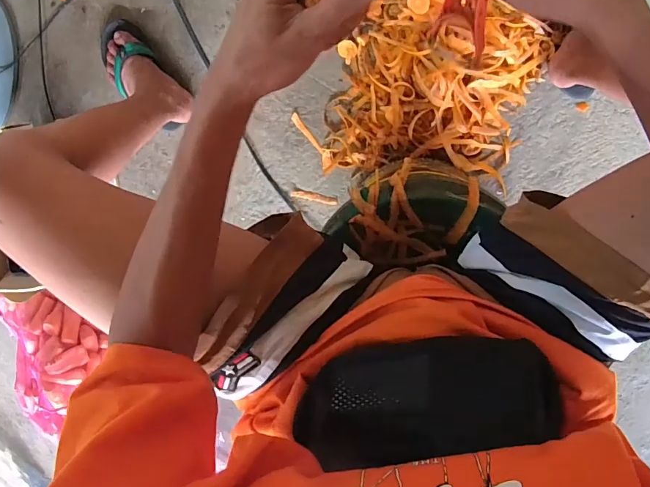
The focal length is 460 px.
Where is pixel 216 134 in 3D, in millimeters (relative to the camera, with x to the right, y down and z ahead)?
(-72, -72, 288)

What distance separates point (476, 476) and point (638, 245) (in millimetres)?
232

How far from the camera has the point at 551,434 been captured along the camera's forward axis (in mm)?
308

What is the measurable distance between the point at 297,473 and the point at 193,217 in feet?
0.604

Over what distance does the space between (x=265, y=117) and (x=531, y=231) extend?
0.539 meters

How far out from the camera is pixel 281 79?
10.92 inches

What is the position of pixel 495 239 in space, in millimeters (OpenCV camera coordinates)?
(170, -1, 432)

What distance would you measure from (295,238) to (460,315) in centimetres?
17.2

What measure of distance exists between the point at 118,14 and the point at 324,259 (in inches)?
26.88

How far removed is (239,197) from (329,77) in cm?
28.2

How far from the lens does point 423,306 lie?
0.360 metres

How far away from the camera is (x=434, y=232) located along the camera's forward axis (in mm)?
483

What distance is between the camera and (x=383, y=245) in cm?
49.8

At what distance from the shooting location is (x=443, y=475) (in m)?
0.228

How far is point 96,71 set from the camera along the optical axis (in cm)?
80.1

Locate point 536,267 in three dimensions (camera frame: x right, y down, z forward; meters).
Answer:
(0.188, 0.025, 0.375)

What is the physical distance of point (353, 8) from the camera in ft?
0.817

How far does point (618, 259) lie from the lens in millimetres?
319
